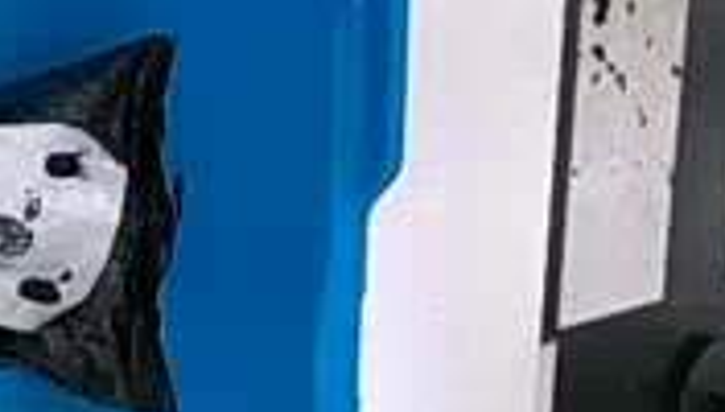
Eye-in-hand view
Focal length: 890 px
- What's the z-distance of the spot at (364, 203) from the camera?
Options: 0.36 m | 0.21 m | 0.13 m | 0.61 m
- 0.21 m
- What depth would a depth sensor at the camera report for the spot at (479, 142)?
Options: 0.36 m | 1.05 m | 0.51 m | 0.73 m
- 0.36 m
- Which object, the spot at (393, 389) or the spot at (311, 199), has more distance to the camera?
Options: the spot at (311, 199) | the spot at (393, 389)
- the spot at (393, 389)
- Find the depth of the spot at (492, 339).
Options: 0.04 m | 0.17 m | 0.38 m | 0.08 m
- 0.38 m
